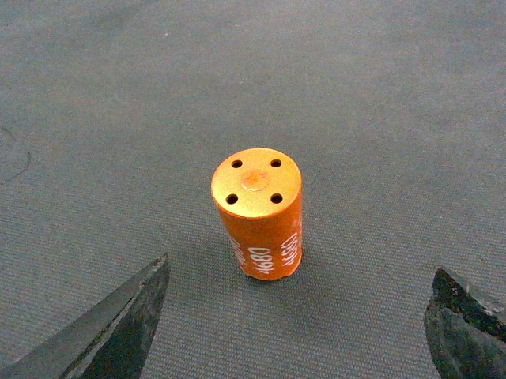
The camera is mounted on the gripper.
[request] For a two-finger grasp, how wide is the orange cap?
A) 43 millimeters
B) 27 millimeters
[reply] A
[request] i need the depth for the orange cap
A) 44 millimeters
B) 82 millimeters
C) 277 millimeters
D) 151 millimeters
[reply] D
